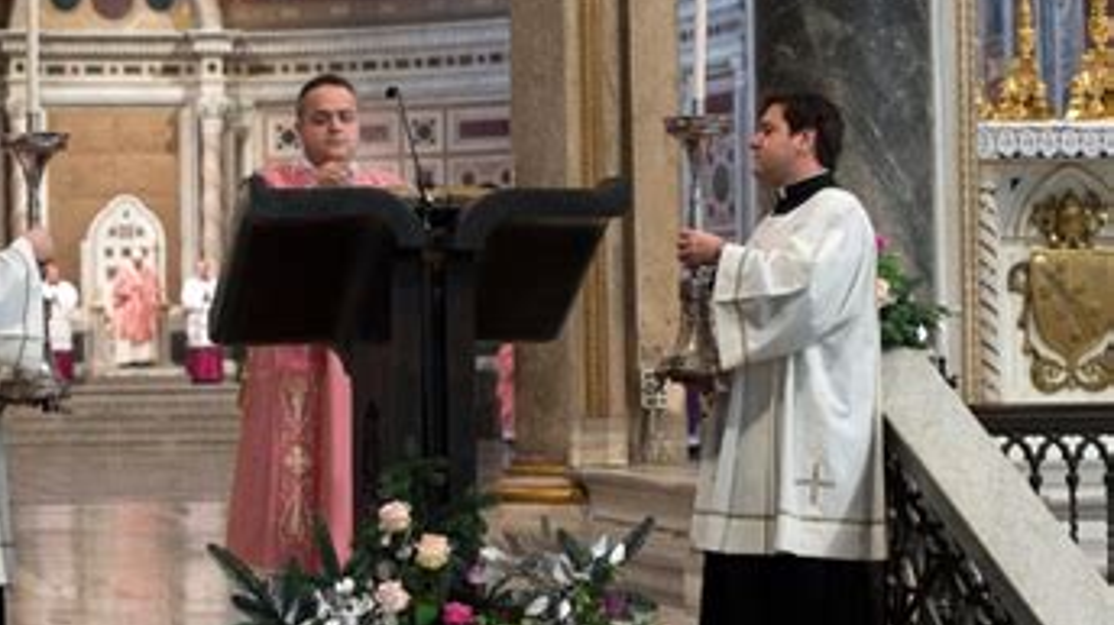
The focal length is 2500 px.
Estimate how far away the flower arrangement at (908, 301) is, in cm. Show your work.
Opposite edges: (883, 237), (887, 348)
Actual size ~ 26.0 cm
Size in the image = sqrt((887 - 883)**2 + (348 - 237)**2) = 111 px
Depth = focal length * actual size / size in the image = 2500 * 26.0 / 111 = 585.6 cm
